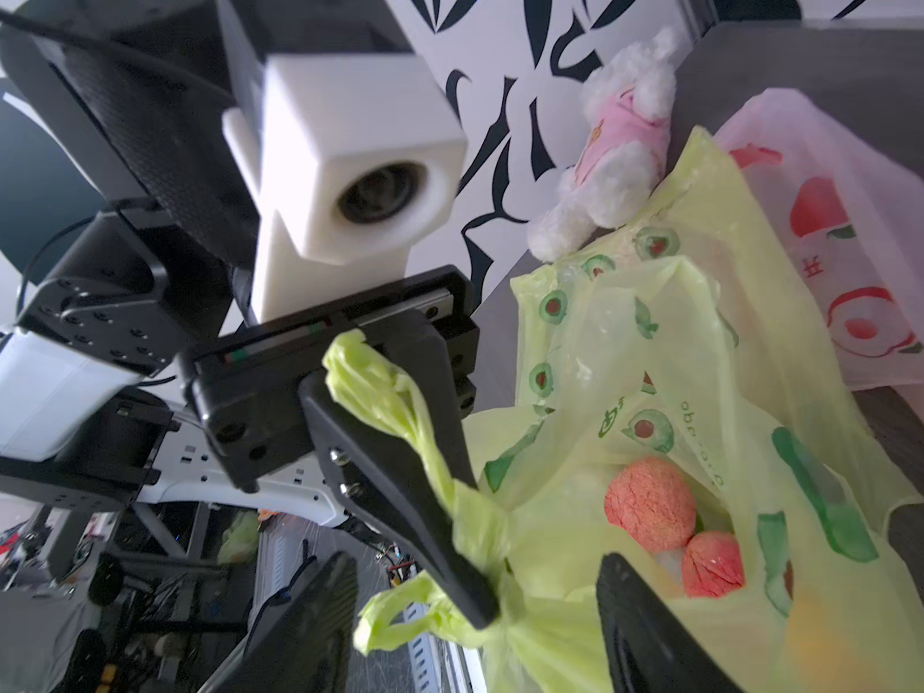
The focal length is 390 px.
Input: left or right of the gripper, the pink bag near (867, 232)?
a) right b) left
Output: a) right
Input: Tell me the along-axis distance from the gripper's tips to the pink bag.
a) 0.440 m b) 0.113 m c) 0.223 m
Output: c) 0.223 m
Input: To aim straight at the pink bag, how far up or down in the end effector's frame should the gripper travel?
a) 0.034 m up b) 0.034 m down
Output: a) 0.034 m up
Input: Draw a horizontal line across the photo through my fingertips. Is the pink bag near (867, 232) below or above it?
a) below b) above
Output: b) above
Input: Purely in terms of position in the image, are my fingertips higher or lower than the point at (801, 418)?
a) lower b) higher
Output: a) lower
